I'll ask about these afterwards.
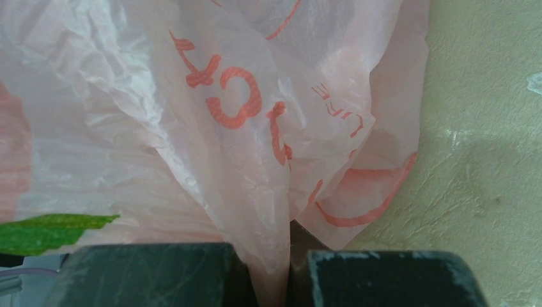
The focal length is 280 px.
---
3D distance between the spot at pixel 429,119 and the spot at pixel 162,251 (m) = 0.170
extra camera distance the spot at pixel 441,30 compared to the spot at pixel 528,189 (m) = 0.022
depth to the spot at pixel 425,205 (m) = 0.164
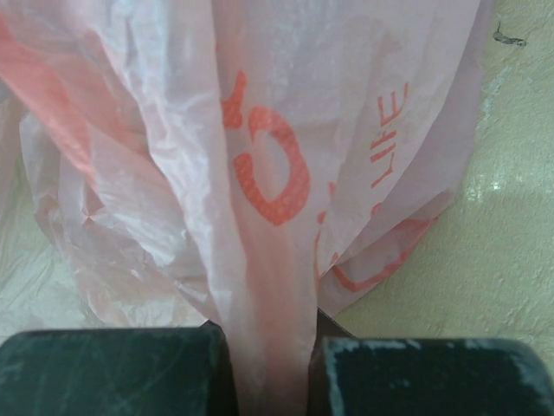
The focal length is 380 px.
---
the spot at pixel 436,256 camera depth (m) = 0.161
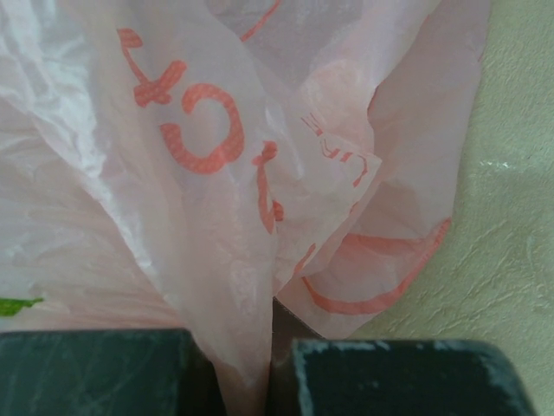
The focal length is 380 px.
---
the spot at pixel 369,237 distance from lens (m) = 0.168
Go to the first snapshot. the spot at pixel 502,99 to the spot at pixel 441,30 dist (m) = 0.051
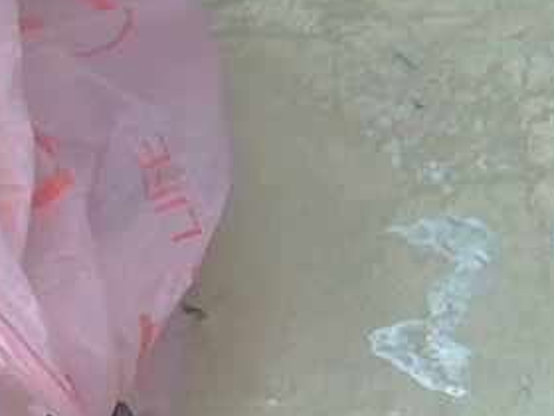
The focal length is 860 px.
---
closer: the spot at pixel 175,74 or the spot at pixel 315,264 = spot at pixel 175,74
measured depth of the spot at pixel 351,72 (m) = 0.314
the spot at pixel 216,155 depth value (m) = 0.214
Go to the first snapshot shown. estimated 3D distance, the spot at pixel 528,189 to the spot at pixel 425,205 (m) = 0.048
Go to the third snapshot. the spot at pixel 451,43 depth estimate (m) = 0.163
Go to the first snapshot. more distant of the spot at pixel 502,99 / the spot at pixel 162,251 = spot at pixel 502,99
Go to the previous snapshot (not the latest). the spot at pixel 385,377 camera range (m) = 0.032
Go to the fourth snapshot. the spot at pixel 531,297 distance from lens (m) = 0.289
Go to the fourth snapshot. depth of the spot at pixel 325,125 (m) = 0.308
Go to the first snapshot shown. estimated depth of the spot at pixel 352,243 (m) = 0.189
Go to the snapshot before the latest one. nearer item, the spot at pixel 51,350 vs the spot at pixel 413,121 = spot at pixel 51,350
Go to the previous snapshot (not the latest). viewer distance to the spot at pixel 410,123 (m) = 0.162
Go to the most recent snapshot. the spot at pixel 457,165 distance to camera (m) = 0.303
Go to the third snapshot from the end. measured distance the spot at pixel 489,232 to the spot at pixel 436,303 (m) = 0.037
